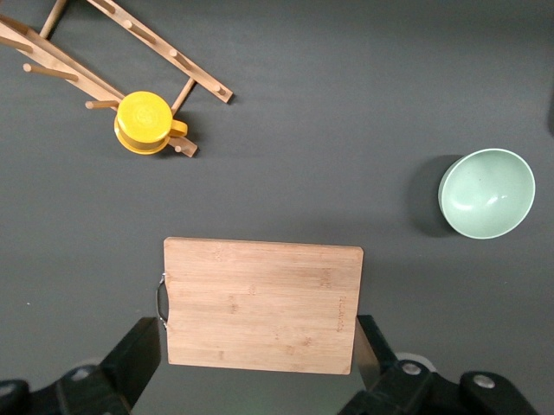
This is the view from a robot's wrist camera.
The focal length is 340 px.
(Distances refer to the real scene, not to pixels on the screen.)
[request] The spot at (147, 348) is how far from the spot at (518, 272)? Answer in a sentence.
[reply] From the spot at (518, 272) to the spot at (147, 348) it is 63.3 centimeters.
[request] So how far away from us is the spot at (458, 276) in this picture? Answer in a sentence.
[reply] The distance between the camera and the spot at (458, 276) comes out to 57.1 centimeters.
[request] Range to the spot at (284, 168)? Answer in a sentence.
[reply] The image puts the spot at (284, 168) at a depth of 54.0 centimeters.
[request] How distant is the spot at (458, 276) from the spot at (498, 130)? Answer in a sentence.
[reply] The actual distance between the spot at (498, 130) and the spot at (458, 276) is close to 24.7 centimeters.
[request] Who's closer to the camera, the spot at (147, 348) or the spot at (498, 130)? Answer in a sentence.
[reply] Measured from the camera, the closer of the spot at (147, 348) and the spot at (498, 130) is the spot at (147, 348).
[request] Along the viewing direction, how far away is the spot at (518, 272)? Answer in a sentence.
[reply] The distance between the camera and the spot at (518, 272) comes out to 56.7 centimeters.
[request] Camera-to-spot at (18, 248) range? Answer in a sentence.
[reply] Relative to the camera, the spot at (18, 248) sits at a depth of 57.8 centimeters.
